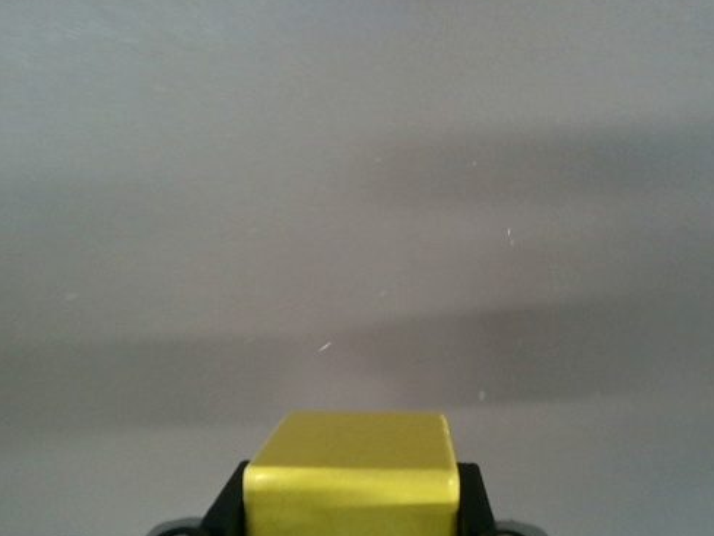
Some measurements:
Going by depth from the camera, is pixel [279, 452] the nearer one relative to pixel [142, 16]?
Yes.
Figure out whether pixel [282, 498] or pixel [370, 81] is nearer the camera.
pixel [282, 498]
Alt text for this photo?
A yellow block-like object between black gripper parts, above a plain grey surface.
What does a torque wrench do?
It tightens a bolt or nut to a chosen amount of torque.
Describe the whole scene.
A glossy yellow, box-shaped object sits at the bottom centre with black parts on either side of it. The rest of the view is a mostly empty grey surface. Soft dark shadow bands and a few pale specks cross it.
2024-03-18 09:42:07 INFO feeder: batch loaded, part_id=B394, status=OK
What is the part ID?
B394
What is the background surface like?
It is a plain, smooth grey surface with soft shadows and a few small light marks.
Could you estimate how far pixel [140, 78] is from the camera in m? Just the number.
0.265
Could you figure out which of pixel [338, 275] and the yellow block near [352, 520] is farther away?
pixel [338, 275]
